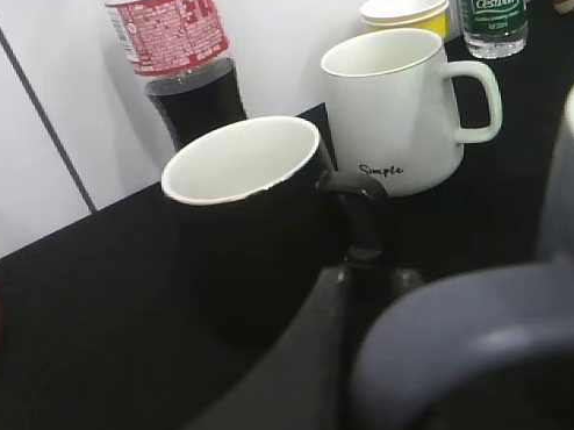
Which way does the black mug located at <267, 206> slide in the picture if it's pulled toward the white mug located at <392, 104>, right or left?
right
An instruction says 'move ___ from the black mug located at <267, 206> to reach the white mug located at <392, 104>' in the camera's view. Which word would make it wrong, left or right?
left
